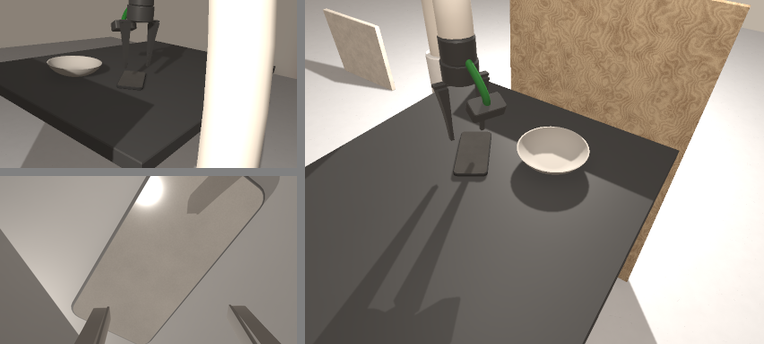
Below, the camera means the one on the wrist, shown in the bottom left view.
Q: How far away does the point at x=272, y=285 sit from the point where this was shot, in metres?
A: 0.152 m from the camera.
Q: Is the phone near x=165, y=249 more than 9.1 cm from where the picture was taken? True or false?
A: True
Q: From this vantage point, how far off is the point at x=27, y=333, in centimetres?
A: Its depth is about 16.5 cm.
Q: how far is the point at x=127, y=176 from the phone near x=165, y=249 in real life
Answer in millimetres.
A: Roughly 50 mm in a straight line.
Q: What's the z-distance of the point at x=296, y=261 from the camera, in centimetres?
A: I'd say 14.4 cm.
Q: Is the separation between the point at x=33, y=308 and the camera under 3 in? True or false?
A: False
